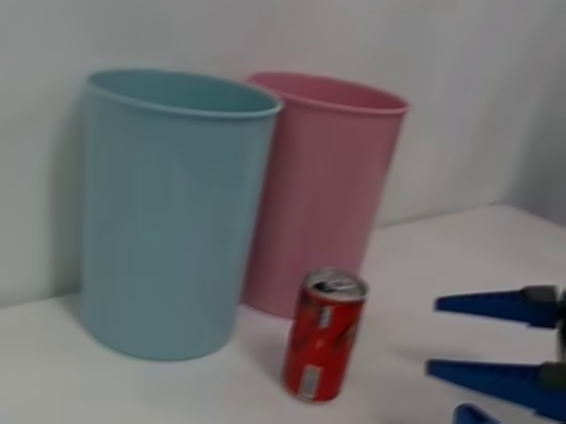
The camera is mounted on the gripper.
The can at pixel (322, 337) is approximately 5.0 centimetres in width.
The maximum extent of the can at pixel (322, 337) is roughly 10.7 centimetres.
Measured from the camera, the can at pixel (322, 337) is 47.3 centimetres away.
